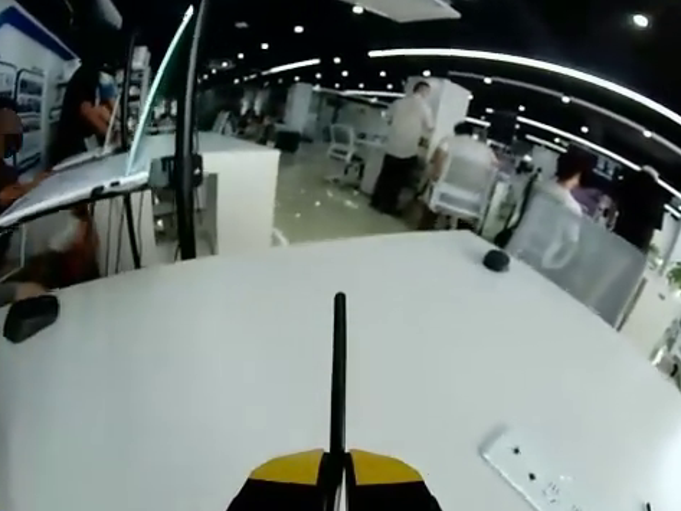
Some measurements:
[INFO] proximity winner the people at <408, 124> vs pixel <74, 303>: pixel <74, 303>
[INFO] pixel <421, 51> distance from viewpoint (meters): 3.77
[INFO] pixel <298, 98> z distance from camera (meters): 4.78
